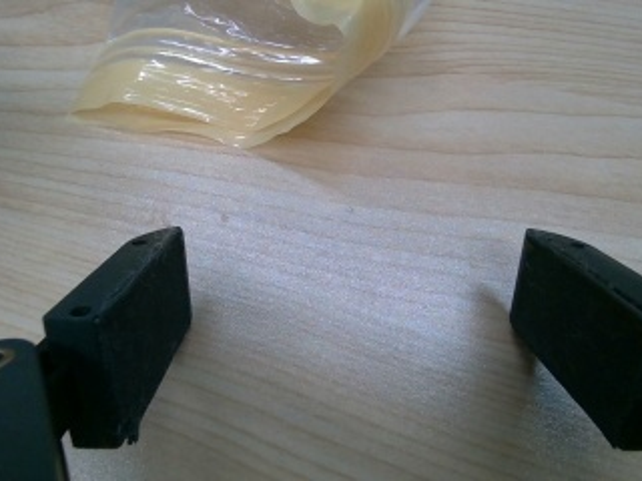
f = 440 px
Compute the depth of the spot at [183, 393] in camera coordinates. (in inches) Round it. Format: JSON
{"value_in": 4}
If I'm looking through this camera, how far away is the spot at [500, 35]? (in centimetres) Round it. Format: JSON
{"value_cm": 15}
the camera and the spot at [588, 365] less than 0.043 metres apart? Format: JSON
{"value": false}
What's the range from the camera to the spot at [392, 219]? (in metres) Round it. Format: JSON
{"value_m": 0.12}
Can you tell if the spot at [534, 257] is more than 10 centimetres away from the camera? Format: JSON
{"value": false}
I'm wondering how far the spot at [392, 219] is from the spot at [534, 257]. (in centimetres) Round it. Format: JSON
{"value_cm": 4}
